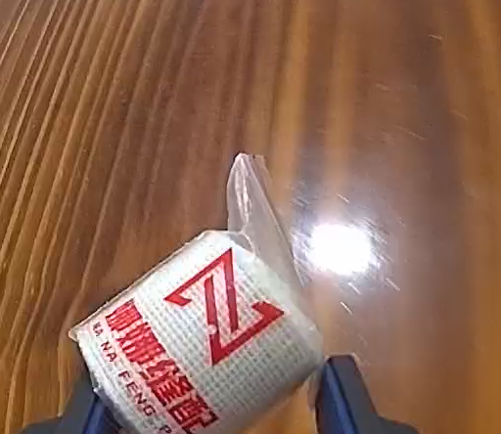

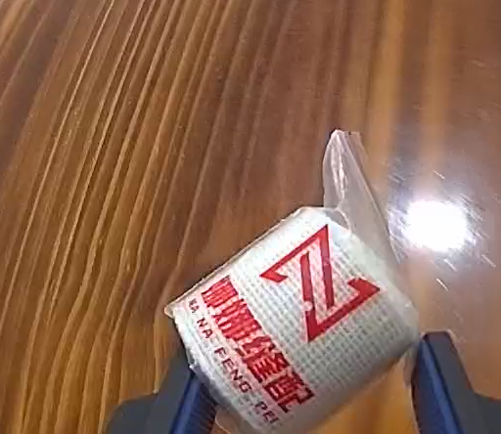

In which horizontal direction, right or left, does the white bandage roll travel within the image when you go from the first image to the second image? Right
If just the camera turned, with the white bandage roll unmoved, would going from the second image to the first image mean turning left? No
